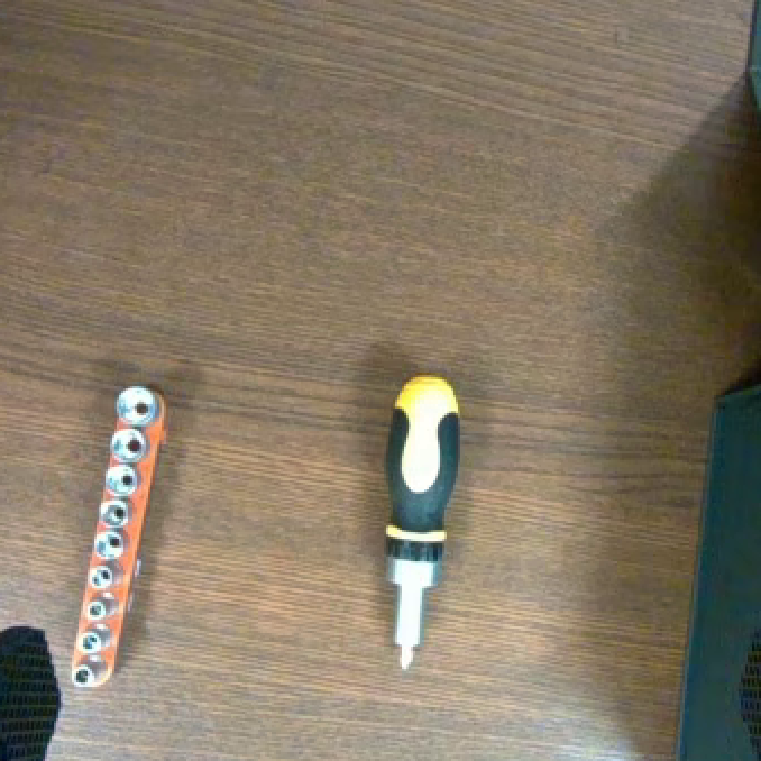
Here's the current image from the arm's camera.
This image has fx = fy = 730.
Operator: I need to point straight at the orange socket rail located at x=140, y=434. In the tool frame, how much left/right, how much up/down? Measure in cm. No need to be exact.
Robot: Left by 11 cm / down by 7 cm
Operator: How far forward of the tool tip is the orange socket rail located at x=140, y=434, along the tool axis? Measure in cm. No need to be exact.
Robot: 19 cm
